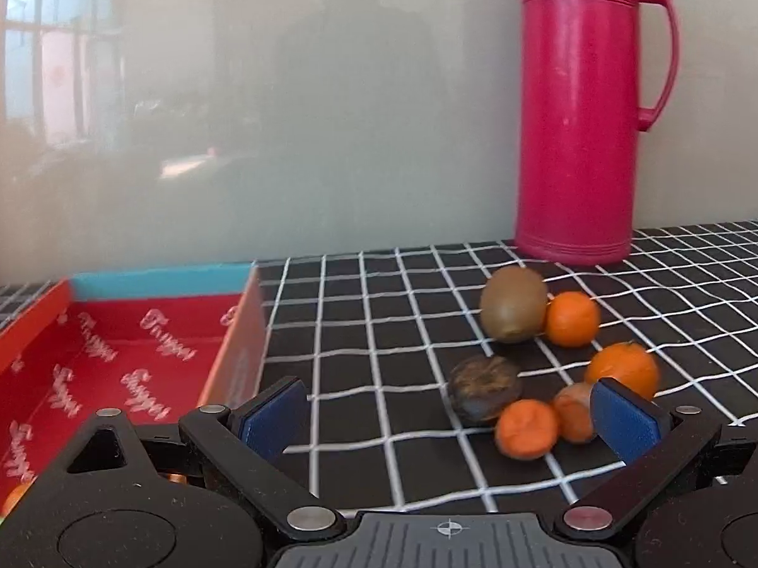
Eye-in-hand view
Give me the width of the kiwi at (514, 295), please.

approx. 46 mm

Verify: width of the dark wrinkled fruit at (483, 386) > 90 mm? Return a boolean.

false

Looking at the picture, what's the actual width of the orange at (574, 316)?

approx. 38 mm

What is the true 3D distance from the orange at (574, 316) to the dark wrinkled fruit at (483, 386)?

approx. 99 mm

